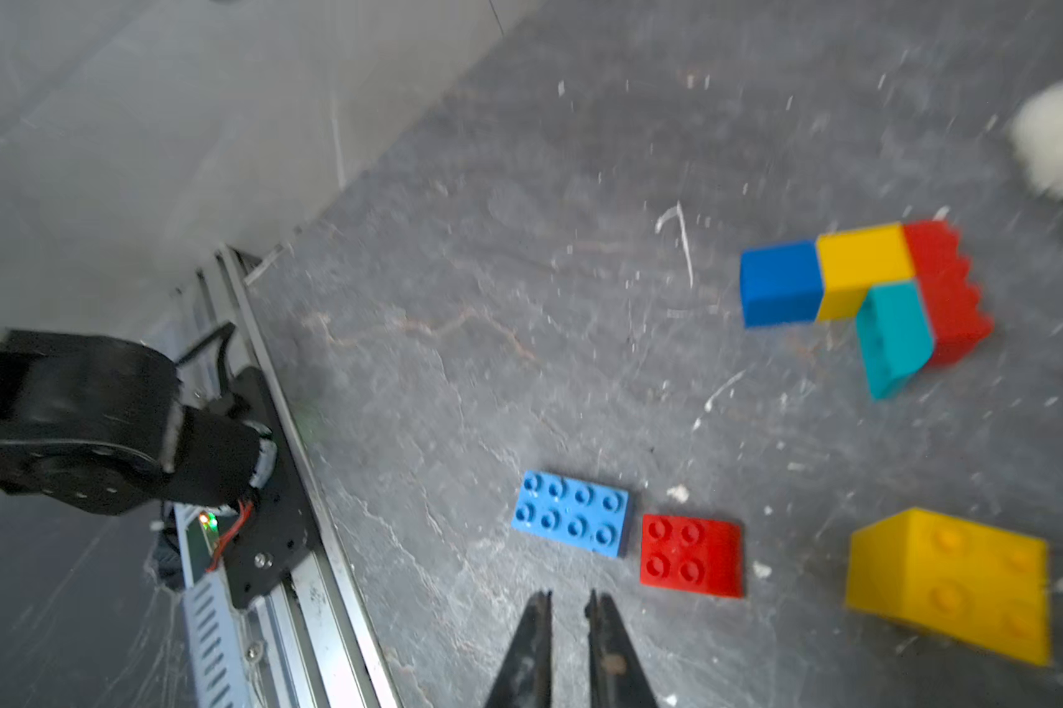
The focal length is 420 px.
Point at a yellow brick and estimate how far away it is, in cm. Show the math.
Pixel: (943, 573)
Edges: (941, 632), (970, 521)
Span in pixels = sqrt((970 - 941)^2 + (632 - 521)^2) = 115 px
True span: about 3.2 cm
Distance = focal length * true span / span in pixels = 420 * 3.2 / 115 = 11.7 cm
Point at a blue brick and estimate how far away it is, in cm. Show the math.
Pixel: (570, 511)
Edges: (518, 498), (623, 525)
Span in pixels = sqrt((623 - 518)^2 + (525 - 498)^2) = 108 px
True span: about 6.2 cm
Distance = focal length * true span / span in pixels = 420 * 6.2 / 108 = 24.1 cm
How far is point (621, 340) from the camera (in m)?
0.283
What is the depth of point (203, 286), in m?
0.504
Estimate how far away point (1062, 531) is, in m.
0.176
